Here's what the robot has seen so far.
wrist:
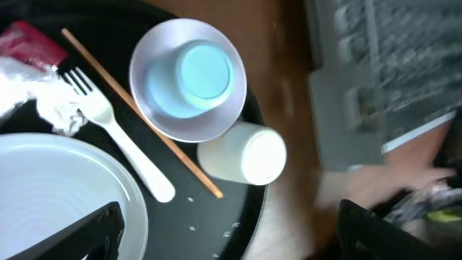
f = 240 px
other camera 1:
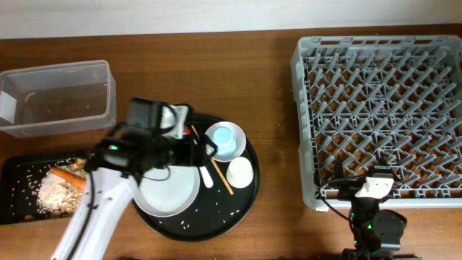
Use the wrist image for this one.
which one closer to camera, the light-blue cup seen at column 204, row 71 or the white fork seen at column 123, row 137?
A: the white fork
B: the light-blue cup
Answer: B
